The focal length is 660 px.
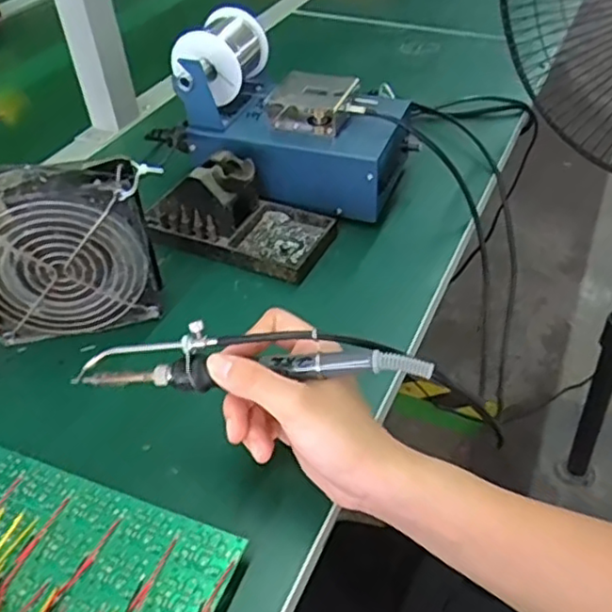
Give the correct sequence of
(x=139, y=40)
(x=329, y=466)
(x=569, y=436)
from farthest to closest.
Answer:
(x=569, y=436) > (x=139, y=40) > (x=329, y=466)

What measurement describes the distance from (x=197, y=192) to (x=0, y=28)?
0.749m

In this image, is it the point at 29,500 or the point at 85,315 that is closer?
the point at 29,500

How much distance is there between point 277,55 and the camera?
94.5 cm

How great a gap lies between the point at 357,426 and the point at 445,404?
1.045 metres

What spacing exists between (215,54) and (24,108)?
2.220 ft

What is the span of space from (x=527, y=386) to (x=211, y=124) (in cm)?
104.6

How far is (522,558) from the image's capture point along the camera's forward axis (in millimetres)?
348

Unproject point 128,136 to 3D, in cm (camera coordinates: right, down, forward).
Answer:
(-19.4, -18.5, 71.7)

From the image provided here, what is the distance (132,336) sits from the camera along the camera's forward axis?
497 millimetres

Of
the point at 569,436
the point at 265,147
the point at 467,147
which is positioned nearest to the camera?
the point at 265,147

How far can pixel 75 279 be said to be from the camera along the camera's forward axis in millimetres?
460

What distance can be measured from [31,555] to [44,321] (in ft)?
0.587

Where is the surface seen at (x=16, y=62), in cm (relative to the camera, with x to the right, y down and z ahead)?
(-47.5, -40.0, 107.4)

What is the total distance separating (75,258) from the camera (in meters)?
0.452

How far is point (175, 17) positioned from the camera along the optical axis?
1097 millimetres

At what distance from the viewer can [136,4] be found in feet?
3.830

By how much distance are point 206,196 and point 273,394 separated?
0.230m

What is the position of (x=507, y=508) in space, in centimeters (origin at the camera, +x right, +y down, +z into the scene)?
(10.8, 10.9, 35.3)

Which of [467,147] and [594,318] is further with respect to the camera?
[594,318]

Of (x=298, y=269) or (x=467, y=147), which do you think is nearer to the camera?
(x=298, y=269)

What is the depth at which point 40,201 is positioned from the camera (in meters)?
0.418

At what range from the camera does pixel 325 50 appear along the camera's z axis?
919 millimetres
